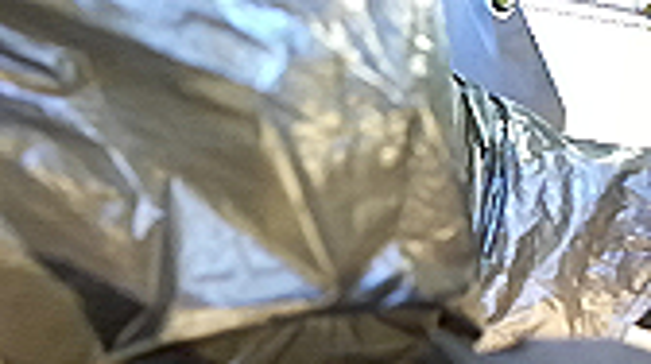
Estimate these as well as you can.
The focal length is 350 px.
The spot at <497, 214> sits 12 centimetres from the camera.
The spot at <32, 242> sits 9 centimetres from the camera.
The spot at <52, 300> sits 9 centimetres from the camera.
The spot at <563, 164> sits 13 centimetres from the camera.
